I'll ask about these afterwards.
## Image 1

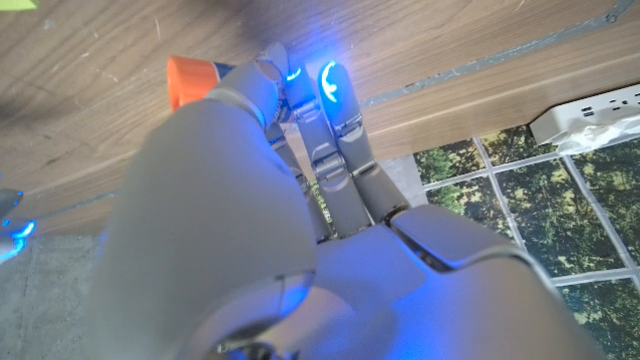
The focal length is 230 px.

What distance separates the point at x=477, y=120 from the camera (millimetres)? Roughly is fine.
400 millimeters
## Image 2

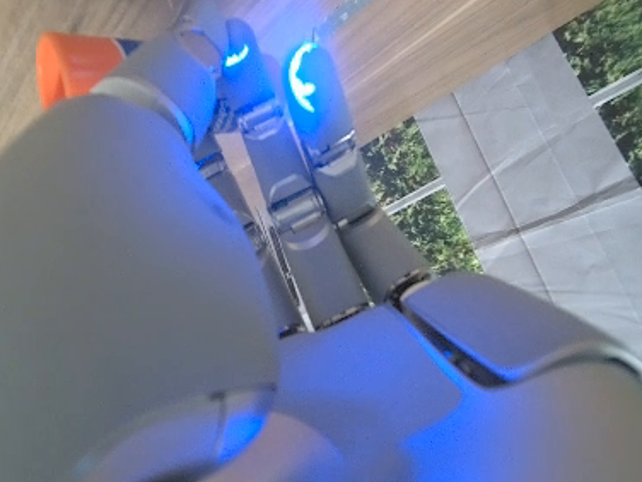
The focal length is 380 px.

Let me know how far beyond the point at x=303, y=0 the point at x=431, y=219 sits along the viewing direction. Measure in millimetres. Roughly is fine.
271 millimeters
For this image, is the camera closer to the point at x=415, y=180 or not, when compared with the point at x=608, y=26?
No
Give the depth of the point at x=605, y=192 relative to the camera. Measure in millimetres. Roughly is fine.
402 millimeters
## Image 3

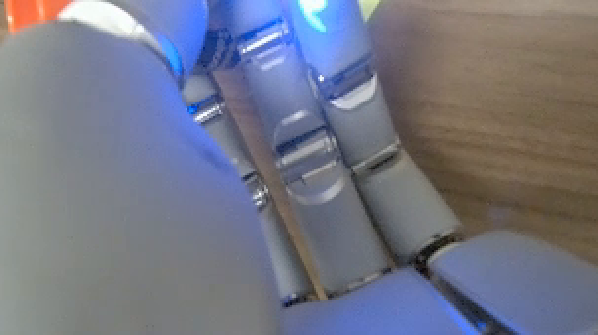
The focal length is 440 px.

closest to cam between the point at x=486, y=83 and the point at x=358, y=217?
The point at x=358, y=217
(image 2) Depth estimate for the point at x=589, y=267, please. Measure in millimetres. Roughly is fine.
412 millimeters
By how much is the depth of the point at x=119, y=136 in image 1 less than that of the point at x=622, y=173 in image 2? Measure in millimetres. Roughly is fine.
127 millimeters
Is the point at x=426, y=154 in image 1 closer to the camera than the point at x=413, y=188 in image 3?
No
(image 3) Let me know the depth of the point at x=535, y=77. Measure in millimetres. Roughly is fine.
145 millimeters
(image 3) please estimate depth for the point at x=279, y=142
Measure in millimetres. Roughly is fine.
122 millimeters
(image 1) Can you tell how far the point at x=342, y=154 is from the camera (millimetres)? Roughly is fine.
138 millimeters
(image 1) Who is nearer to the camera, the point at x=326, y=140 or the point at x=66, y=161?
The point at x=326, y=140
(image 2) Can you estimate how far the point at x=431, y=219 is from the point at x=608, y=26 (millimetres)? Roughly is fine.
228 millimeters
